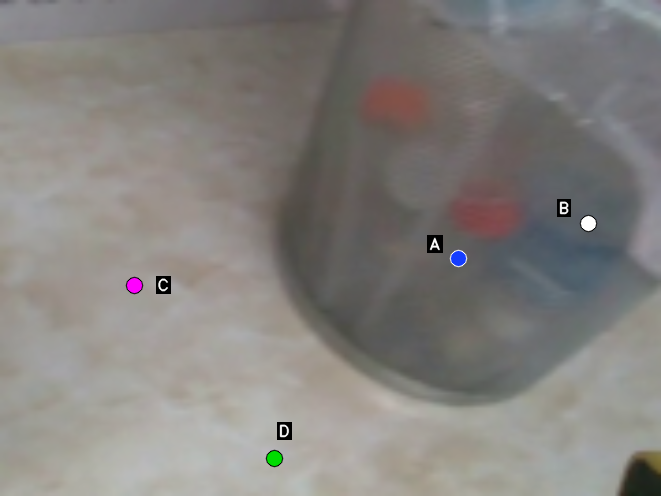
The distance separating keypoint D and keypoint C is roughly 13.4 cm.
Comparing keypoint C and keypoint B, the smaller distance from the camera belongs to keypoint B.
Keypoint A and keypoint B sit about 6.9 cm from each other.
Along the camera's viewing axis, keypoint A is 39.7 cm out.
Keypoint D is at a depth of 42.4 cm.
